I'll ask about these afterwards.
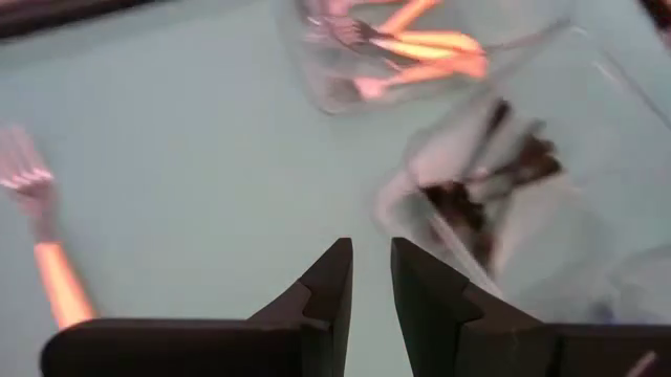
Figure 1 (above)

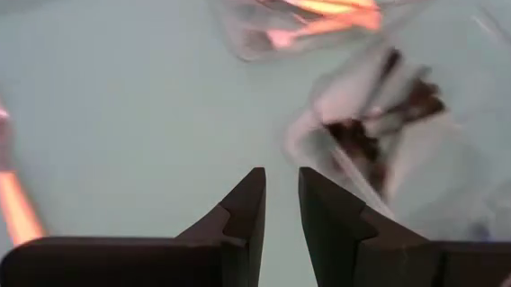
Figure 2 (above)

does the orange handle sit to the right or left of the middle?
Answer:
left
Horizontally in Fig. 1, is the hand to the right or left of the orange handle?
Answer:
right
